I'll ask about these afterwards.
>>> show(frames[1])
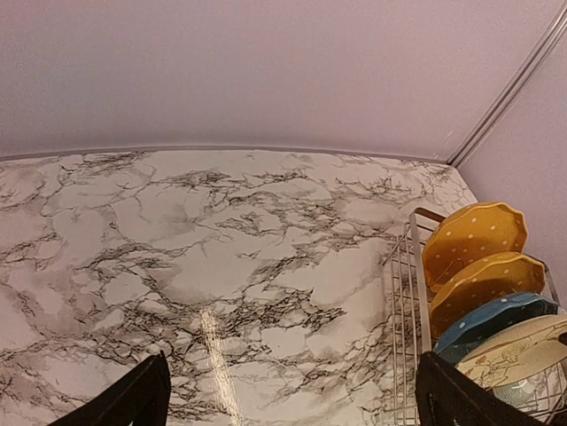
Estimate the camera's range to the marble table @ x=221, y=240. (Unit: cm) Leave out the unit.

40.5

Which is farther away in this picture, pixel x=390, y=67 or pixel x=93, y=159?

pixel x=390, y=67

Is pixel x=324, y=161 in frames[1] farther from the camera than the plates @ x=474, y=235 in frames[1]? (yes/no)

Yes

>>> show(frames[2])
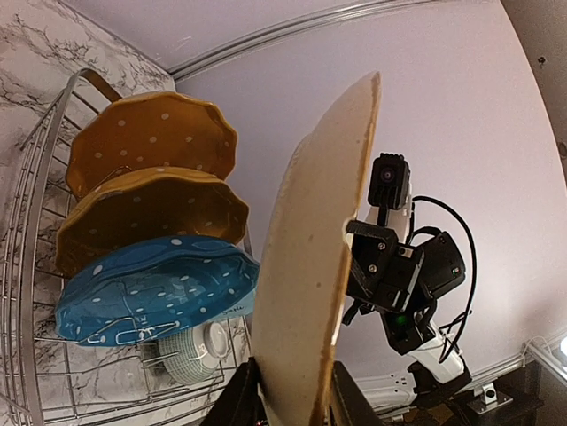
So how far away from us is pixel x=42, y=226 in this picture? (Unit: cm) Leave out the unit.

23.2

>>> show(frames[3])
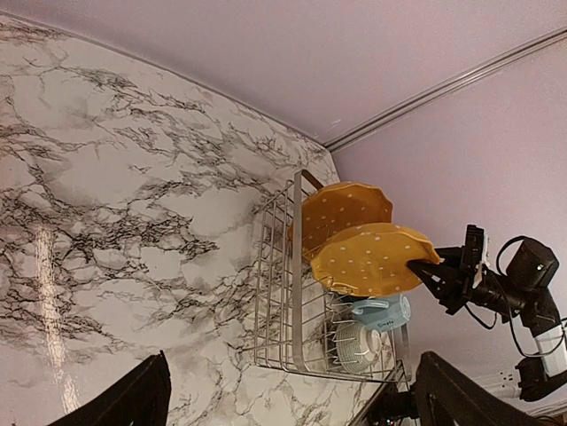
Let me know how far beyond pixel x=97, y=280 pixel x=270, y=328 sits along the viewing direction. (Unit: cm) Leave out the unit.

17.9

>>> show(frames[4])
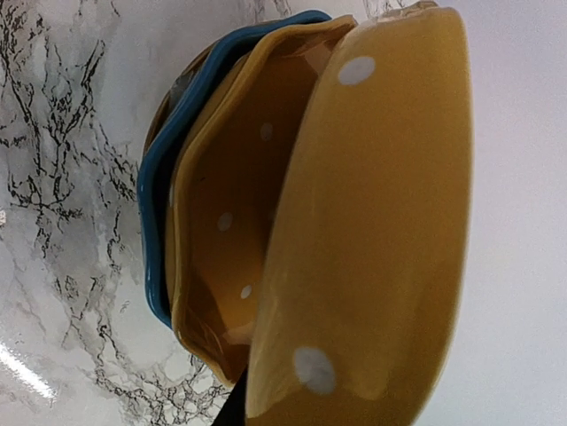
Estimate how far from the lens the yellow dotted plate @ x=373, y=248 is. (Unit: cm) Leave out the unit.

5.4

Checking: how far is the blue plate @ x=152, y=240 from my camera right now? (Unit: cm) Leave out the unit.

8.8

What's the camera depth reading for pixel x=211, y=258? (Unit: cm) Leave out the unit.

10.7

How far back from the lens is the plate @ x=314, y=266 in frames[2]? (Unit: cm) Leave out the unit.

7.0

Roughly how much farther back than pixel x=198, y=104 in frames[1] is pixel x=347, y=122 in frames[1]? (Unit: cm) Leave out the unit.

13.4

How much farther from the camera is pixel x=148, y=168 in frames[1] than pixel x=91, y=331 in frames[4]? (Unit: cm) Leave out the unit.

30.0

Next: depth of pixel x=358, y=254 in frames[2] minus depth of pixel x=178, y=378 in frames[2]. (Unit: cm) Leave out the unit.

-6.4

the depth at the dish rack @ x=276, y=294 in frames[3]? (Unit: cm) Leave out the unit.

48.2

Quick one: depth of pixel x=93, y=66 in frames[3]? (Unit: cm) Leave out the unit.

32.8

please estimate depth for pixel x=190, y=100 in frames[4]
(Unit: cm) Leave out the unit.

8.3

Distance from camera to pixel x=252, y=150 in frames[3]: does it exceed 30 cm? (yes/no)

Yes

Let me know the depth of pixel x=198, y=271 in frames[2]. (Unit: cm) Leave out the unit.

24.3

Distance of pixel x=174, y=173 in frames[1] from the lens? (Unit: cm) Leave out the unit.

44.8

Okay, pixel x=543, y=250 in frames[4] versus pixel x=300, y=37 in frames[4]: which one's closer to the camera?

pixel x=300, y=37 in frames[4]

